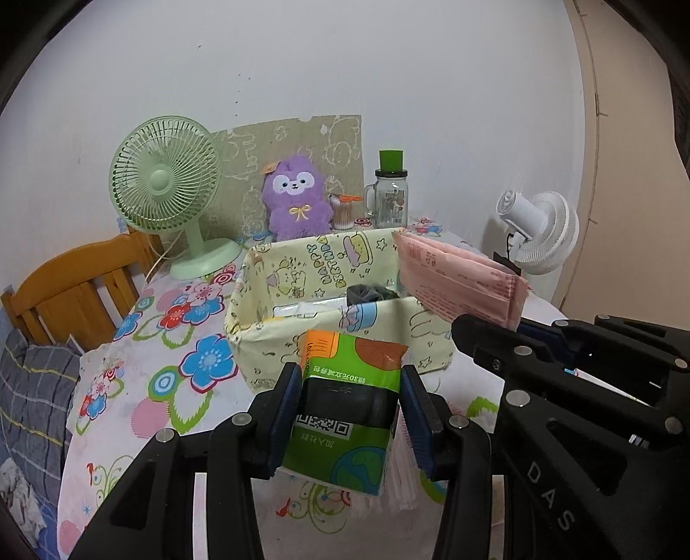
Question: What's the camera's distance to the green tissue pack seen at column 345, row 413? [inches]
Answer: approx. 3.8 in

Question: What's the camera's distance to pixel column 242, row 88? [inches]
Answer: approx. 17.0 in

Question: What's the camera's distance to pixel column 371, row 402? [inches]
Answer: approx. 4.0 in

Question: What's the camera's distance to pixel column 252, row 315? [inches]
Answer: approx. 9.2 in

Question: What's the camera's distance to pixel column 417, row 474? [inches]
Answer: approx. 6.7 in

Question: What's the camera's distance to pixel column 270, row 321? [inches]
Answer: approx. 7.1 in

